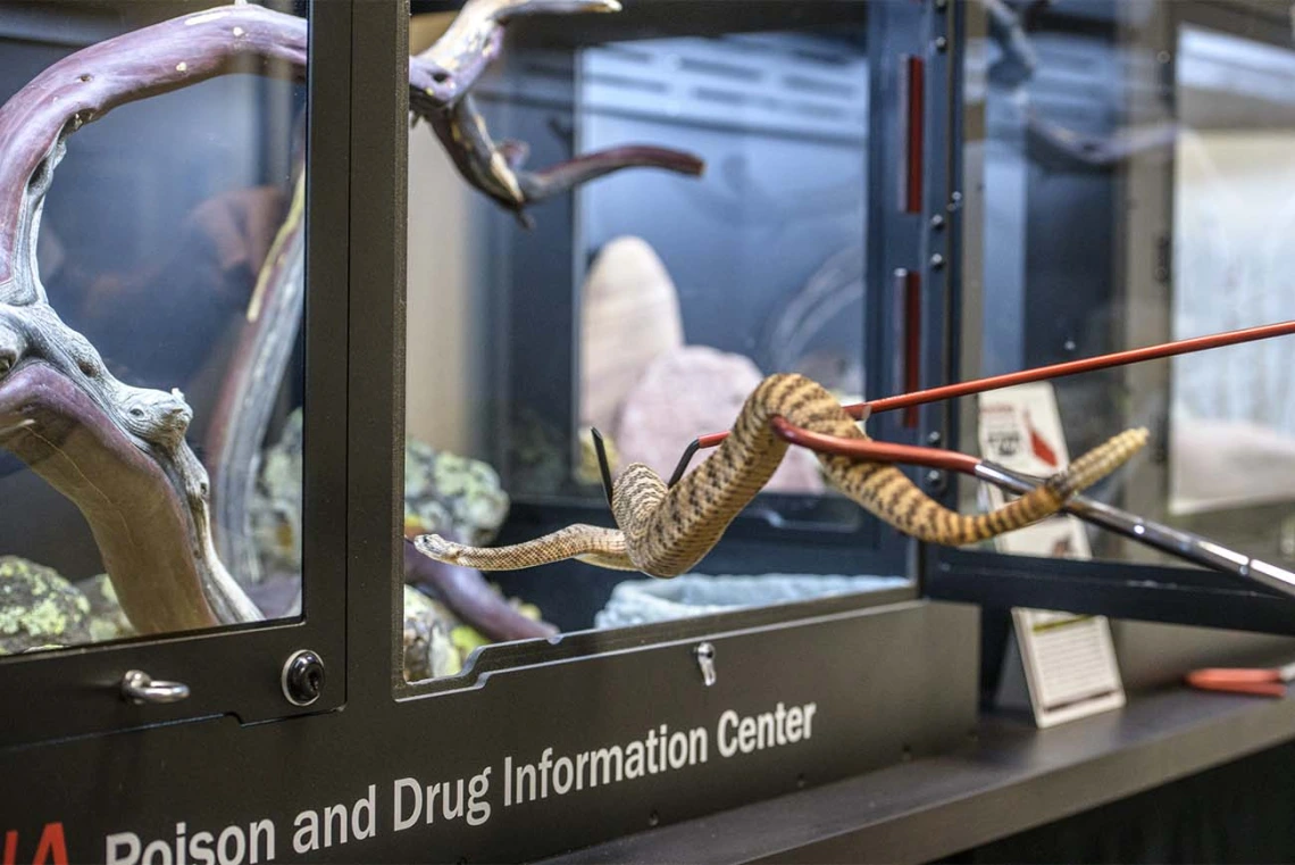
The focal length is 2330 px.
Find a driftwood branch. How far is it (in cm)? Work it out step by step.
Pixel: (257, 387)
Opposite edges: (222, 557), (303, 173)
Size in the image = √((303 - 222)² + (557 - 173)²) = 392 px
True size ≈ 25.3 cm
Distance = focal length · true size / size in the image = 2330 · 25.3 / 392 = 150.4 cm
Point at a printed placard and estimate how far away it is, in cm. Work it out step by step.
Pixel: (1045, 633)
Opposite edges: (1011, 388), (1079, 716)
Size in the image = √((1079 - 1011)² + (716 - 388)²) = 335 px
True size ≈ 28.1 cm
Distance = focal length · true size / size in the image = 2330 · 28.1 / 335 = 195.4 cm
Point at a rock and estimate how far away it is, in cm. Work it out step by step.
Pixel: (724, 595)
Opposite edges: (594, 617), (908, 582)
Size in the image = √((908 - 594)² + (617 - 582)²) = 316 px
True size ≈ 24.4 cm
Distance = focal length · true size / size in the image = 2330 · 24.4 / 316 = 179.9 cm
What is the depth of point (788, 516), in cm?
197.8
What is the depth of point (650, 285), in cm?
223.8
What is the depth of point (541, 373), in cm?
220.1
